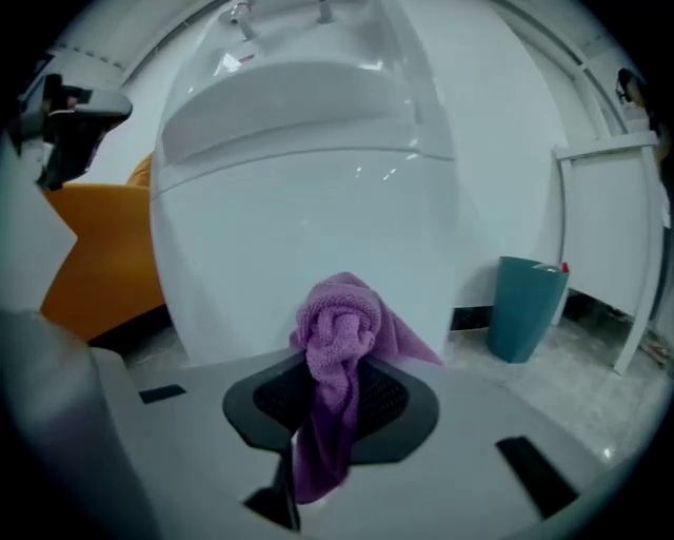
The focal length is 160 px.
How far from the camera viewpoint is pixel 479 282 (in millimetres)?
433

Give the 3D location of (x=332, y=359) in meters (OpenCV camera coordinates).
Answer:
(-0.004, 0.049, 0.076)

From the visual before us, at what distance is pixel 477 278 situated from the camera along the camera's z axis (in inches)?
16.96

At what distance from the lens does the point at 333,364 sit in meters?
0.08

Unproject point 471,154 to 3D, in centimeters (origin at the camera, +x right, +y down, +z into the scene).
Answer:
(40.0, -33.7, 33.9)

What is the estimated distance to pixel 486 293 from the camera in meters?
0.44

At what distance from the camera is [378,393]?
0.07 m

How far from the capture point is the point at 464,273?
42.7 cm

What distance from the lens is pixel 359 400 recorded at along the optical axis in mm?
82

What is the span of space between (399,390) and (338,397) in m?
0.04

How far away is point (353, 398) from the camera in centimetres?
8.0
